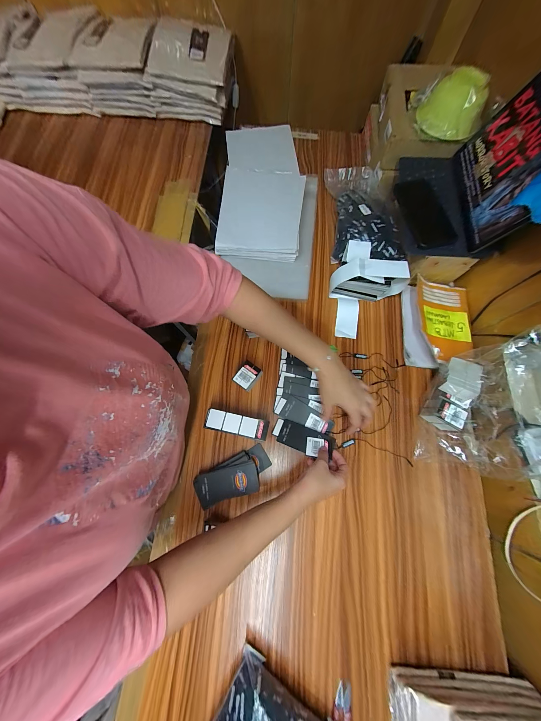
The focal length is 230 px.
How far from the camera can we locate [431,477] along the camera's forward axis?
452 mm

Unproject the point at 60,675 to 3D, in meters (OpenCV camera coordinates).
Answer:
(-0.159, 0.238, 0.176)

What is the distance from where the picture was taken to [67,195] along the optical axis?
171 millimetres

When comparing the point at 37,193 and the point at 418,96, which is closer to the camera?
the point at 37,193

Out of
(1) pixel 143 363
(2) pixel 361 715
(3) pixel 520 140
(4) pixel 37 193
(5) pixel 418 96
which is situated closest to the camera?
(4) pixel 37 193

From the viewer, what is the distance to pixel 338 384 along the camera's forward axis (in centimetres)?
37.2

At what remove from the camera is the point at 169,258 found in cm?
24.9

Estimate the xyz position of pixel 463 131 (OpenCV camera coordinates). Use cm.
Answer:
(42.7, -50.5, 51.4)

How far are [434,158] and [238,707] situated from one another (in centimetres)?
109.9

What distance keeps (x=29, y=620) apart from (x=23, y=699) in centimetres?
5.8

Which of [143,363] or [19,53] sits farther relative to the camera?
[19,53]

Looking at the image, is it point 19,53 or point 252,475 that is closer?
point 252,475

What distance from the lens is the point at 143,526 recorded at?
0.246m

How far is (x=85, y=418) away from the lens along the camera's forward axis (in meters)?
0.194

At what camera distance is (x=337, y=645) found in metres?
0.392

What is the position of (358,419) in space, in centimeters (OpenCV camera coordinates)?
(15.1, 10.0, 39.7)

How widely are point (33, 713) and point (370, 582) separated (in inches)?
17.36

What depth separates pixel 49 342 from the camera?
167mm

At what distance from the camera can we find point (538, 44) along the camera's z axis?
23.66 inches

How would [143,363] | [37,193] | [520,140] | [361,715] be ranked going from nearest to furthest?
1. [37,193]
2. [143,363]
3. [361,715]
4. [520,140]

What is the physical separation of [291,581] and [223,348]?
0.460 meters

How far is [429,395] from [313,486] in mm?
317

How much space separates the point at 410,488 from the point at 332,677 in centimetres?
32.3
